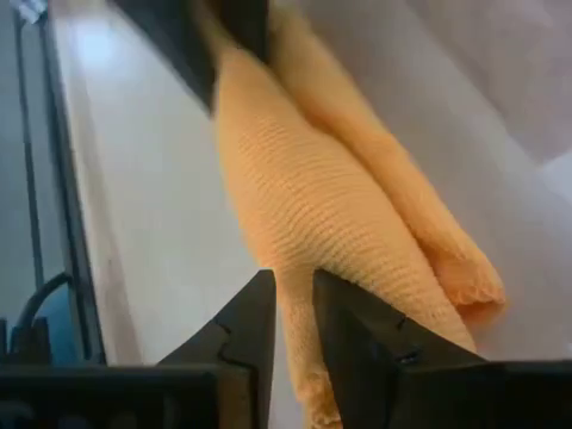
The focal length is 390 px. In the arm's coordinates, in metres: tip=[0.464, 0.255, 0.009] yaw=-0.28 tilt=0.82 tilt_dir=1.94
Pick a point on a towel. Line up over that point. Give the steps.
Towel: pixel (343, 213)
Going straight down, the gripper lands at: (296, 282)
Offset right in the image ≈ 0.016 m
Offset up in the image ≈ 0.017 m
Image right, in the arm's axes = (cos(yaw), sin(yaw)) = (cos(-0.28), sin(-0.28)) = (0.961, -0.276)
Image up, in the arm's axes = (-sin(yaw), cos(yaw)) = (0.276, 0.961)
Move = offset right * image right + offset up * image up = 0.016 * (0.961, -0.276) + 0.017 * (0.276, 0.961) = (0.020, 0.012) m
Goal = tip + move = (0.464, 0.255) + (0.020, 0.012) = (0.484, 0.267) m
Length of the move = sqrt(0.020^2 + 0.012^2) = 0.023 m
Already lined up (within 0.02 m)? 0.023 >= 0.02, so no
